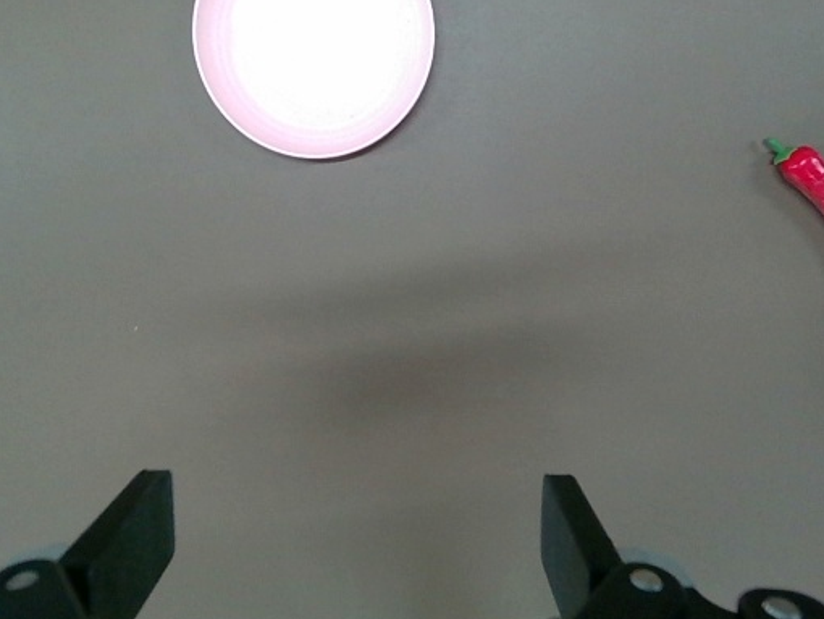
1. Compute the distance along the gripper's forward axis from the finger tips to the pink plate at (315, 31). I need it in centimeters. Round it. Just the number.
38
2. teleop check: sideways distance from claw to the pink plate, in centimeters? Round it. Just the number. Positive means right.
-6
